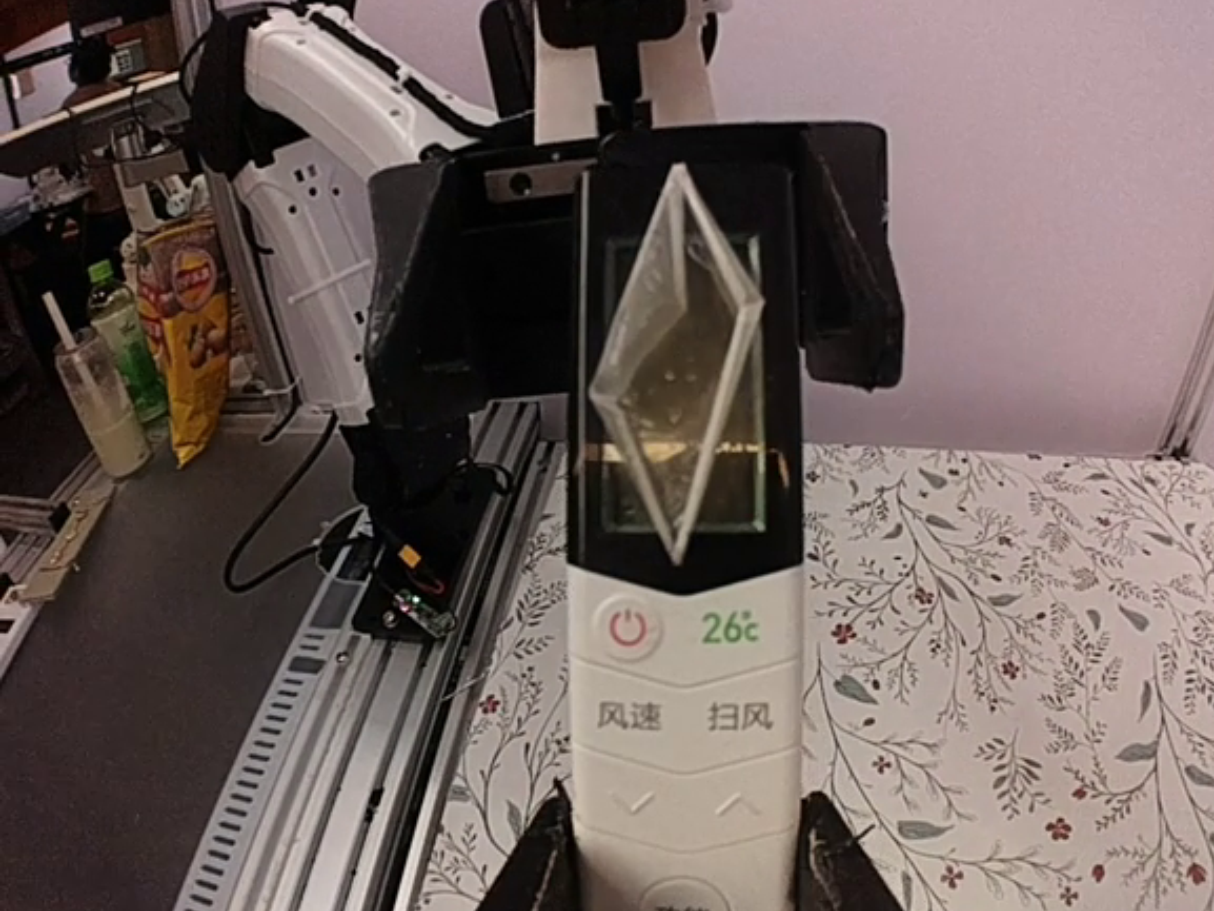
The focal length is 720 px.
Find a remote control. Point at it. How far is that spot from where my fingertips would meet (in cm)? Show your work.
Where the fingertips would meet: at (685, 825), depth ≈ 9.3 cm
Remote control: at (684, 405), depth ≈ 8.2 cm
Forward = object depth - fingertip depth = 8.2 - 9.3 = -1.1 cm
Right of the fingertips ≈ 0.0 cm
Down from the fingertips ≈ -5.8 cm
Straight-line distance = sqrt(forward^2 + right^2 + down^2) = sqrt((-1.1)^2 + 0.0^2 + (-5.8)^2) = 5.9 cm
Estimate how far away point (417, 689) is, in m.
0.460
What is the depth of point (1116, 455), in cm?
73.2
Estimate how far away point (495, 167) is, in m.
0.174
